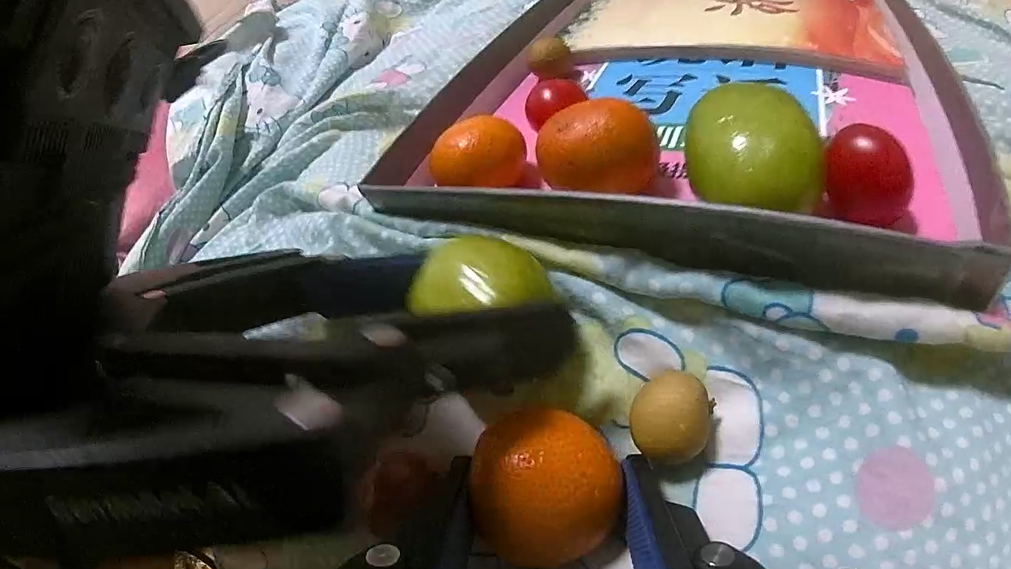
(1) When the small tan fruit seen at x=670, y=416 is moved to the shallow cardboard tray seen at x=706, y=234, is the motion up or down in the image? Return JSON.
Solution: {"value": "up"}
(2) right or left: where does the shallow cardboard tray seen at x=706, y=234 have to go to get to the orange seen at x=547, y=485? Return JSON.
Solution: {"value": "left"}
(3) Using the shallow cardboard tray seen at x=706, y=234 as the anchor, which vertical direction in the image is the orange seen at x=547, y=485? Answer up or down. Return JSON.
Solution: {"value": "down"}
